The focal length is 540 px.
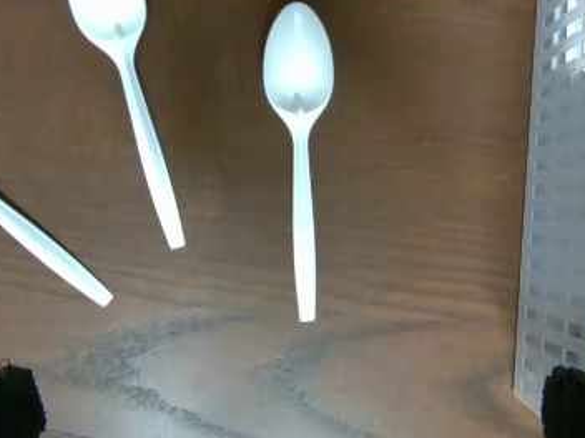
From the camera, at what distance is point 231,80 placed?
29.2 centimetres

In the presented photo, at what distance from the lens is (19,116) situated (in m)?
0.279

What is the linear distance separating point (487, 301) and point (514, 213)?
5.3 centimetres

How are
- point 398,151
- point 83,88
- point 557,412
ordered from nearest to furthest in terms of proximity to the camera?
point 557,412, point 83,88, point 398,151

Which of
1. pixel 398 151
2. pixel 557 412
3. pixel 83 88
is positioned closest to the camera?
pixel 557 412

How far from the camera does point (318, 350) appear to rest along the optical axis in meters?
0.299

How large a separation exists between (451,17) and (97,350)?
0.269 meters

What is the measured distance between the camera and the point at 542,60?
0.304m

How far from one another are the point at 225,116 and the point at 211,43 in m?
0.040

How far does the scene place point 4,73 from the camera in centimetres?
27.7

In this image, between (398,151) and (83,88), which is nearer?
(83,88)

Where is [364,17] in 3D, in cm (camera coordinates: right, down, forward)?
(4.0, -11.3, 30.0)

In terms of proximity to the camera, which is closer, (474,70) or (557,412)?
(557,412)

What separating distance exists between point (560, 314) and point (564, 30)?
148mm

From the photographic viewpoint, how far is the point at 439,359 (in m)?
0.308

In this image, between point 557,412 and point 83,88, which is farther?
point 83,88

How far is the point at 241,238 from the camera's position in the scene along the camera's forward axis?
0.963ft

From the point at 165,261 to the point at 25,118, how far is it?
10.5 centimetres

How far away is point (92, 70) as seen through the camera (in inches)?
11.13

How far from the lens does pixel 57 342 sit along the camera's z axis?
283 mm

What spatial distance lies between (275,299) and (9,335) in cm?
14.1

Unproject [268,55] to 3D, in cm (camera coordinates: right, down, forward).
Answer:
(-1.3, -8.8, 28.8)

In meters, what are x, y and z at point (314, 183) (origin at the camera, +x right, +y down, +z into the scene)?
(0.012, -0.020, 0.298)
